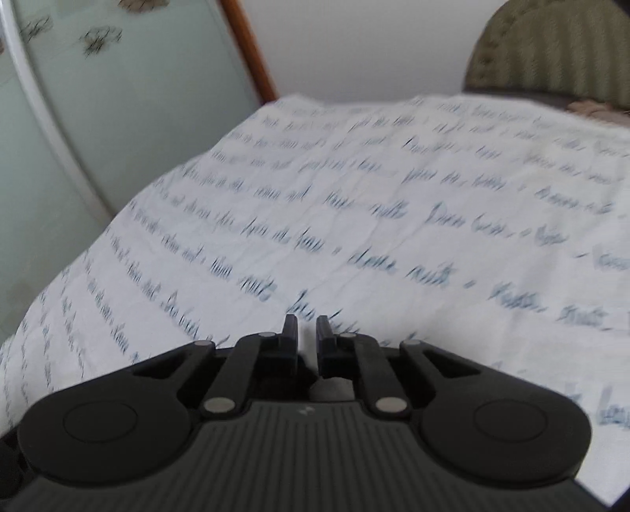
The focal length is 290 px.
the point at (332, 146) vs the point at (132, 193) farther = the point at (132, 193)
the point at (476, 163) / the point at (506, 44) distance = 57.2 cm
farthest of the point at (506, 44) and the point at (476, 163) = the point at (506, 44)
depth to the point at (543, 130) = 27.9 cm
